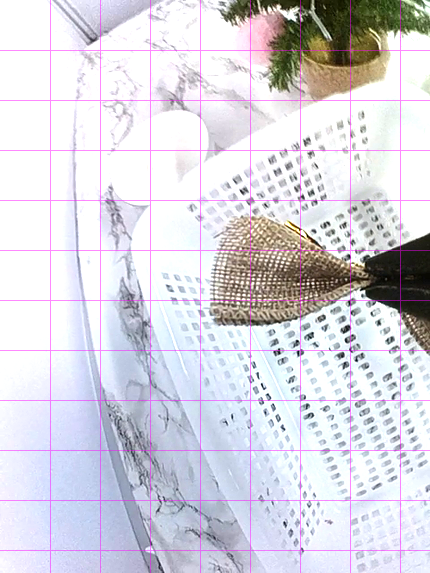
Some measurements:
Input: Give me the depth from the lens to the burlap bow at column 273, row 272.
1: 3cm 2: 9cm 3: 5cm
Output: 2
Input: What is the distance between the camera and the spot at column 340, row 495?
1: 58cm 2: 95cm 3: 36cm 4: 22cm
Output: 4
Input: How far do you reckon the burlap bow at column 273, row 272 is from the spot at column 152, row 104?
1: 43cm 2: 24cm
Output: 1
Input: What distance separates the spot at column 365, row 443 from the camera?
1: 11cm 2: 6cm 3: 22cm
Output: 3
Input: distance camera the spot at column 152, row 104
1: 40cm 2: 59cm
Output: 1
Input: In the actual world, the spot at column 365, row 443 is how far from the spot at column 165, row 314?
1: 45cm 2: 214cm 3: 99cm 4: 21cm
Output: 4
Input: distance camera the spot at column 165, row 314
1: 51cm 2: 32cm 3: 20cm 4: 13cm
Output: 3
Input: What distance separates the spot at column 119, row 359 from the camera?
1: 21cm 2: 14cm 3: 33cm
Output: 3
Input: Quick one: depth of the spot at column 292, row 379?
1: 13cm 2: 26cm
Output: 2
